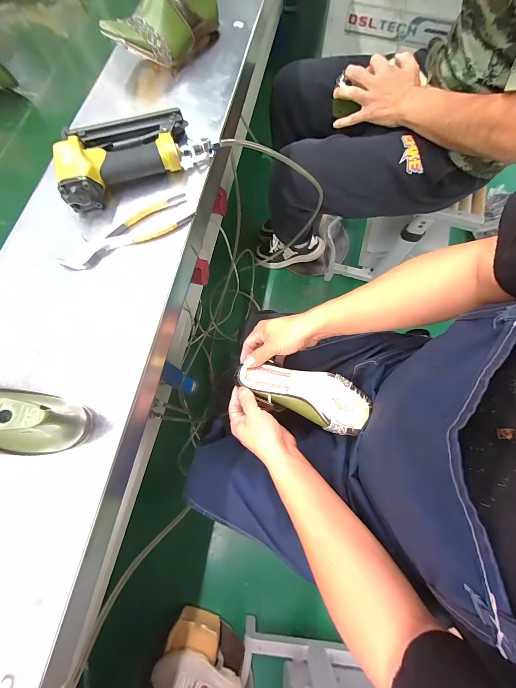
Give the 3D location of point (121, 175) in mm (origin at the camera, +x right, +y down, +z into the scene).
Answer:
(-200, -247, 399)

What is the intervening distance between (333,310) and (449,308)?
147mm

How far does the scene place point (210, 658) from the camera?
756 mm

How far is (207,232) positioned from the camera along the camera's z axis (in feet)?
2.687

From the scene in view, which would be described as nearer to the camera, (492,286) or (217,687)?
(492,286)

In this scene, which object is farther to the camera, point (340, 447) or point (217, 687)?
point (217, 687)

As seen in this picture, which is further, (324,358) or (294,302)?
(294,302)

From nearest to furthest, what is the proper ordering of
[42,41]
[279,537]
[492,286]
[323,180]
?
[492,286] → [279,537] → [323,180] → [42,41]

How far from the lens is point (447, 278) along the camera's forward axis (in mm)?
341

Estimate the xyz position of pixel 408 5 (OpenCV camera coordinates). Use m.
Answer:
(0.617, -1.382, 1.110)

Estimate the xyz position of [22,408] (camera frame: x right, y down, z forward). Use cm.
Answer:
(-20.2, 5.6, 23.2)

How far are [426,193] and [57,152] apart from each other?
2.415 feet

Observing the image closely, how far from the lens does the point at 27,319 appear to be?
0.443 metres

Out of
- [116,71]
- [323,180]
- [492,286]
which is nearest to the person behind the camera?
[492,286]

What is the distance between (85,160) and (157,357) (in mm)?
317

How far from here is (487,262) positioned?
0.307 metres

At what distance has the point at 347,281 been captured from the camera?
3.733 feet

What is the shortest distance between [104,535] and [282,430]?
1.054ft

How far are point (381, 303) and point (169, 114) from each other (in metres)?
0.439

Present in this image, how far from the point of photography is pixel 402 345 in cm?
44.6

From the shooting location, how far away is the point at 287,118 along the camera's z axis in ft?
2.529

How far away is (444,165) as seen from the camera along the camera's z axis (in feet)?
1.960

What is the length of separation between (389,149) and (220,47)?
0.410m
